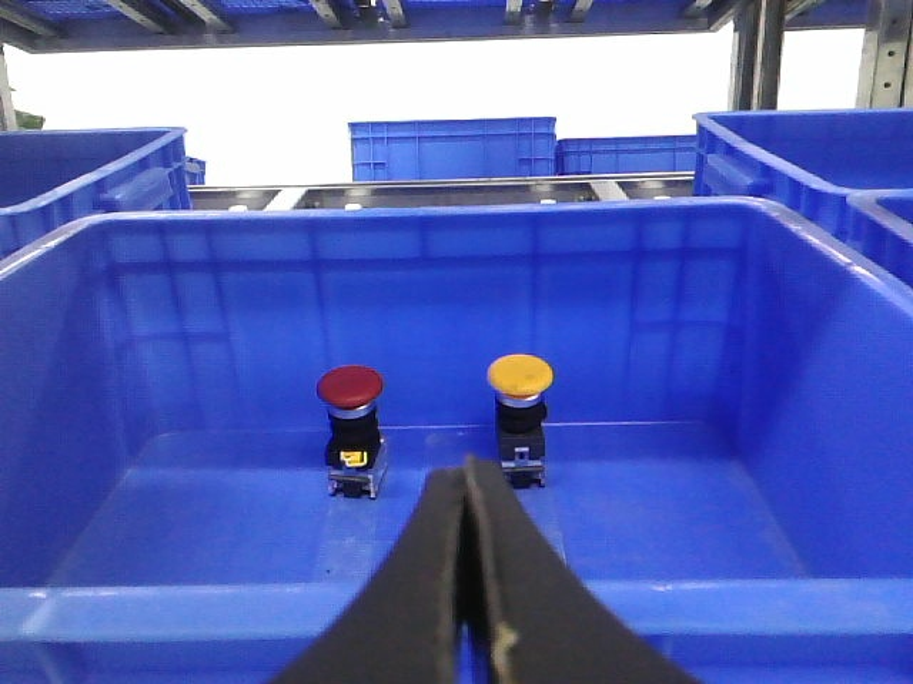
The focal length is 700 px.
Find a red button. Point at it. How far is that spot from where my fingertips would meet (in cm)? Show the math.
Where the fingertips would meet: at (469, 518), depth ≈ 11.7 cm
Red button: at (347, 388), depth ≈ 41.1 cm
Ahead = object depth - fingertip depth = 41.1 - 11.7 = 29.4 cm
Right of the fingertips ≈ -6.4 cm
Down from the fingertips ≈ 0.5 cm
Straight-line distance = √(ahead² + right² + down²) = √(29.4² + (-6.4)² + 0.5²) = 30.1 cm
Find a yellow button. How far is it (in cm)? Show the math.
Pixel: (518, 376)
Edges: (488, 375), (552, 375)
Size in the image = 552 - 488 = 64 px
Physical size ≈ 3.8 cm
Distance from the camera = focal length × physical size / size in the image = 700 × 3.8 / 64 = 41.6 cm
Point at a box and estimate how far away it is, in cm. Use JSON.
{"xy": [728, 499], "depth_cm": 42.5}
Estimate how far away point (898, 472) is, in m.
0.30
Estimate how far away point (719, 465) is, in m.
0.45
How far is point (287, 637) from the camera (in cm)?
16.3
